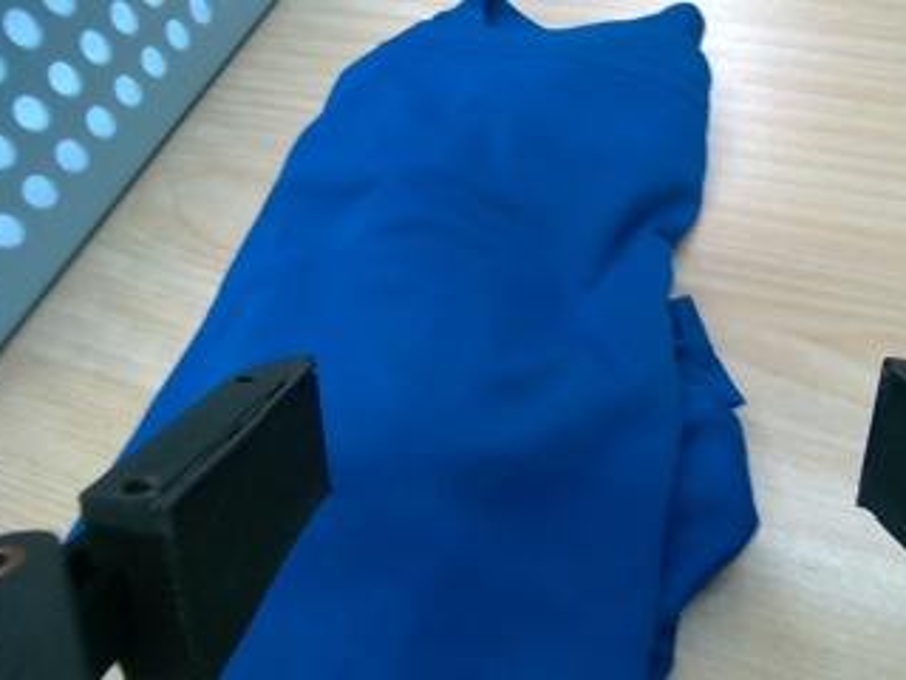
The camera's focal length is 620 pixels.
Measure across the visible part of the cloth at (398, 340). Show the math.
Actual size: about 13.6 cm
Edges: (193, 340), (709, 340)
Size in the image = 709 - 193 = 516 px
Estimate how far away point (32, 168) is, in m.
0.174
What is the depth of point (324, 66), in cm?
23.2
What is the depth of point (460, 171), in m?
0.166
